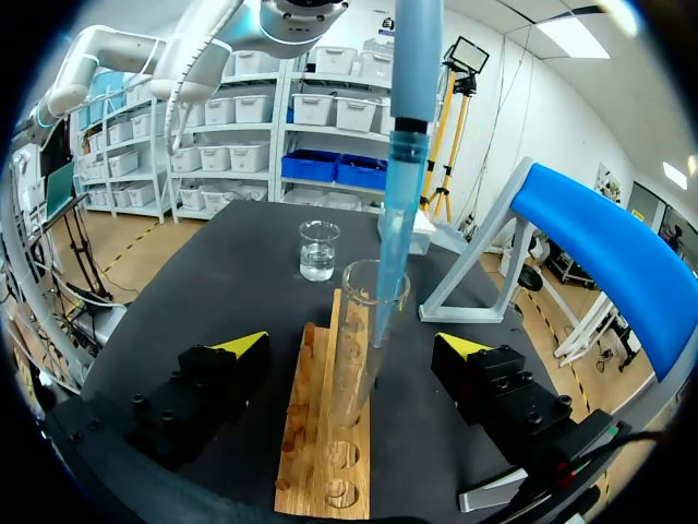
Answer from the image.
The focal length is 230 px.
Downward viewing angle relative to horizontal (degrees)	35 deg
